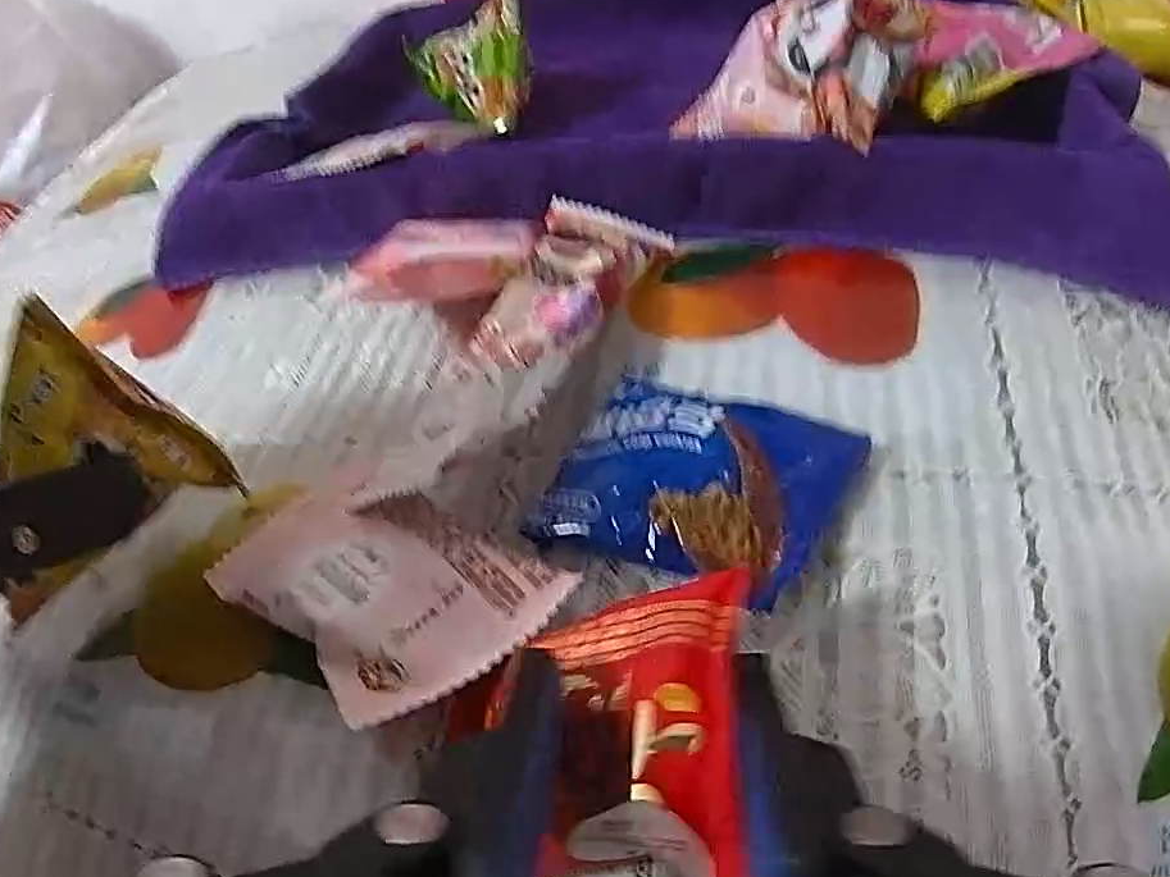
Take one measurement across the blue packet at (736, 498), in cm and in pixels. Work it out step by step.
True size: about 6.1 cm
Opposite edges: (573, 449), (835, 528)
Size in pixels = sqrt((835 - 573)^2 + (528 - 449)^2) = 274 px
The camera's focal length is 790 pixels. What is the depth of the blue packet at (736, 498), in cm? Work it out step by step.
Depth = focal length * true size / size in pixels = 790 * 6.1 / 274 = 17.6 cm
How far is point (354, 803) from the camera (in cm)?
13.9
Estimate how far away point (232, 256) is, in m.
0.259
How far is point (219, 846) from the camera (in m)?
0.133
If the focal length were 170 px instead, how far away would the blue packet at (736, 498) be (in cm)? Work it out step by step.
Depth = focal length * true size / size in pixels = 170 * 6.1 / 274 = 3.8 cm
